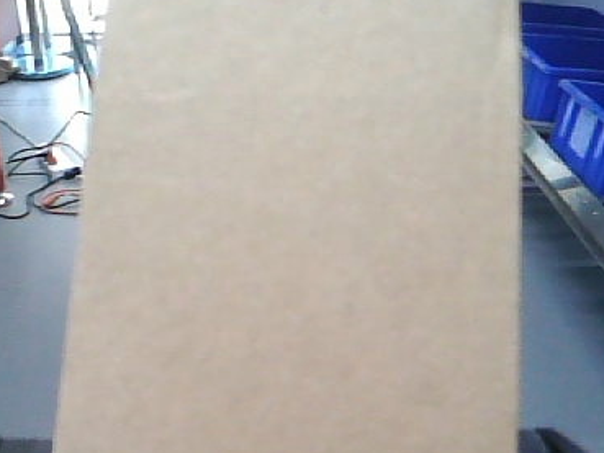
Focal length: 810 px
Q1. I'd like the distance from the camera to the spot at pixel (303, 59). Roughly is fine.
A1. 3 inches

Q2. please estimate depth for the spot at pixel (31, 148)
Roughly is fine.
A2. 119 inches

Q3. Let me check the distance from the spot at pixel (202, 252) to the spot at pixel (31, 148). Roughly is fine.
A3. 123 inches

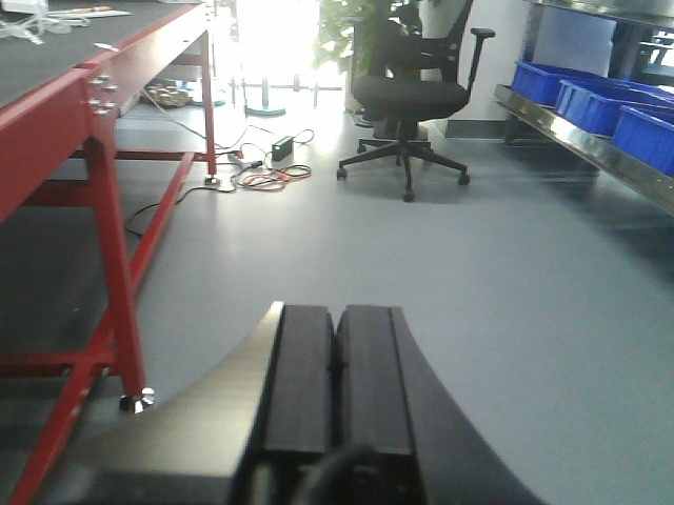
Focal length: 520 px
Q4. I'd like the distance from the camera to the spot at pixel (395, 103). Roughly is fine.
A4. 85 inches

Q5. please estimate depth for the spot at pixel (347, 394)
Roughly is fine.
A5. 4 inches

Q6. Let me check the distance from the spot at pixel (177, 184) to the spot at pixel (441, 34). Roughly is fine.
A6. 63 inches

